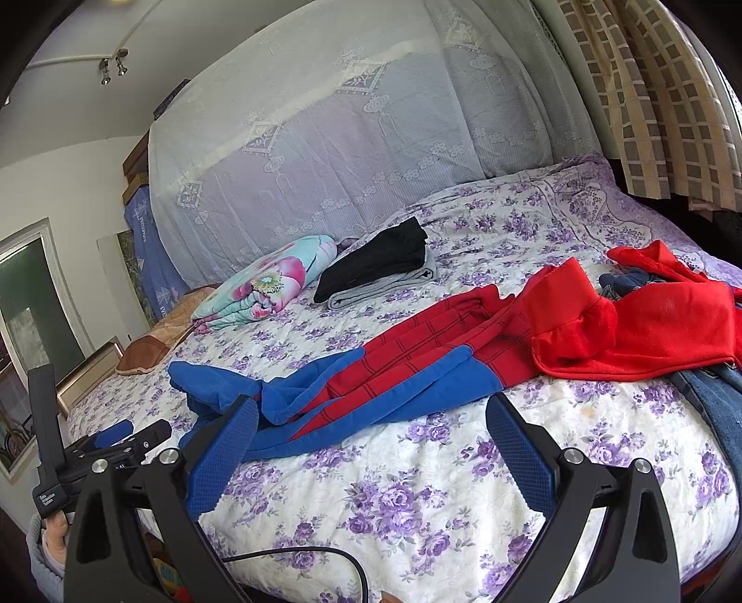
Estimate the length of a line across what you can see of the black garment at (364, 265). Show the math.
True size: about 27.7 cm
Edges: (317, 287), (426, 238)
Size in the image = sqrt((426 - 317)^2 + (287 - 238)^2) = 120 px
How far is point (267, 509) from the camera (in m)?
0.198
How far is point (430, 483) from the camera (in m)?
0.191
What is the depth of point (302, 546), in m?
0.159
